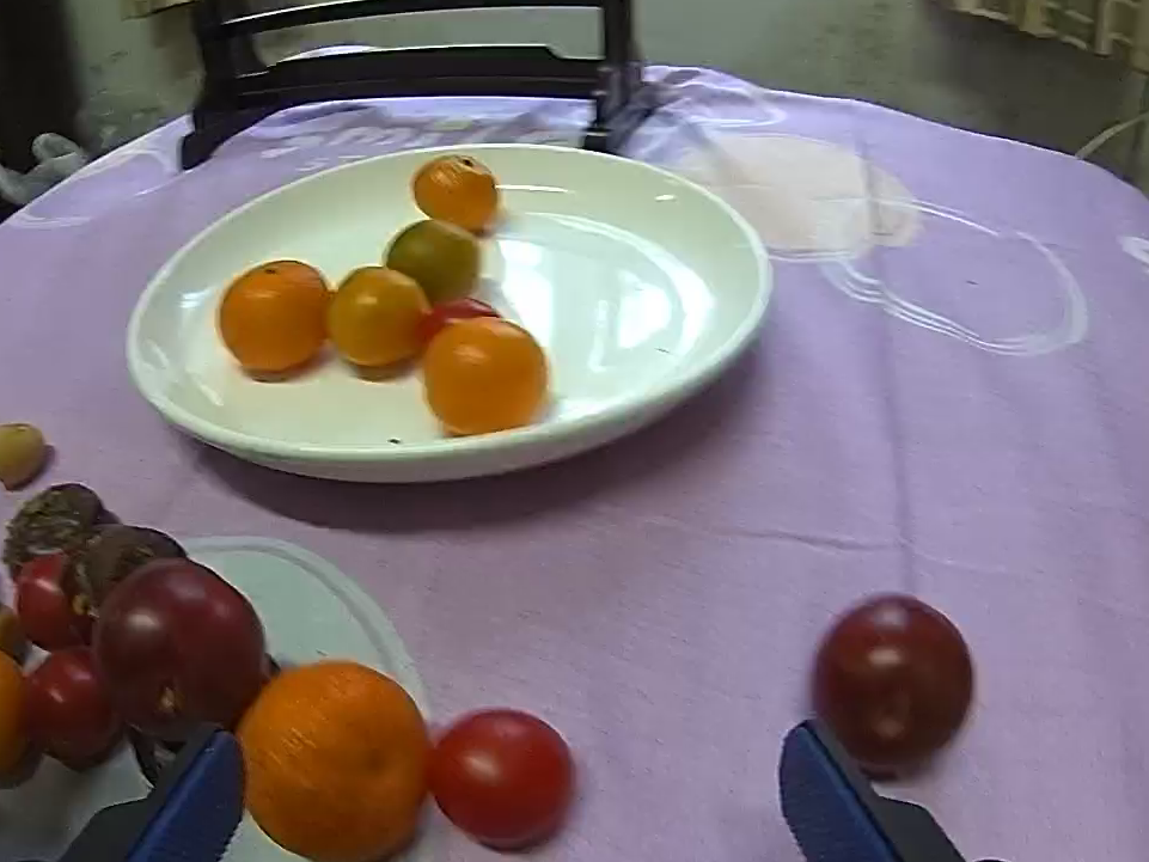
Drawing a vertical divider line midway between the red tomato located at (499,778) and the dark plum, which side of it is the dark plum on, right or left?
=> left
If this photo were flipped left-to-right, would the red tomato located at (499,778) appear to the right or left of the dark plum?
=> left
